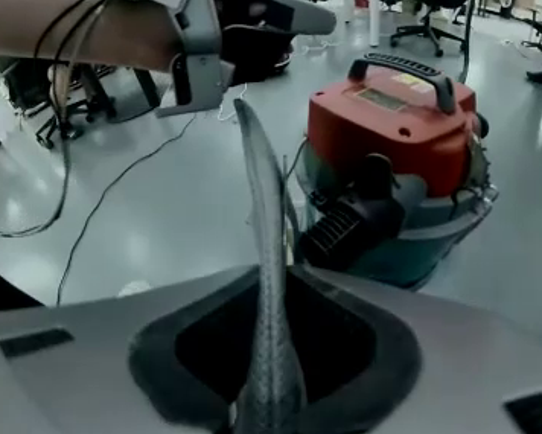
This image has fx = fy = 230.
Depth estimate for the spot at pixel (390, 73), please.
26.4 centimetres.
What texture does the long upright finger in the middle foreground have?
It has a fine, scaly or woven-looking texture.
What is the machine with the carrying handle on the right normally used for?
Vacuuming up dirt and dust
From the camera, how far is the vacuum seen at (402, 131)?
Somewhere near 19.4 centimetres.
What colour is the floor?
The floor is a pale grey.
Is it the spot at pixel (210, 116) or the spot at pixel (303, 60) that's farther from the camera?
I think the spot at pixel (303, 60).
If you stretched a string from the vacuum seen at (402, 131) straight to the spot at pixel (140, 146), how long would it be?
Close to 127.6 centimetres.
